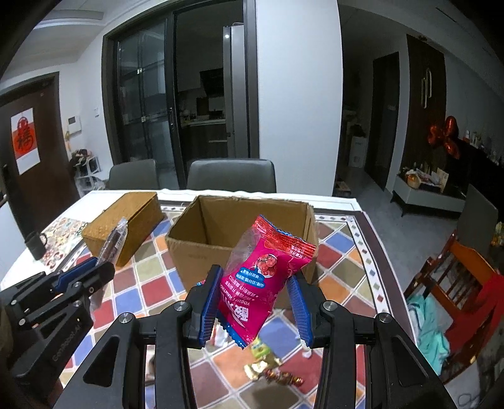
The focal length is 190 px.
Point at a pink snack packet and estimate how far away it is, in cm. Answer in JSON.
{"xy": [266, 254], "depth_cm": 9.7}
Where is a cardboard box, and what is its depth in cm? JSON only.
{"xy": [203, 236], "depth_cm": 43.3}
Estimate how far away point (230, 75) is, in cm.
129.3
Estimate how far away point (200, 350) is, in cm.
26.1
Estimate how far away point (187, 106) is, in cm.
328.6
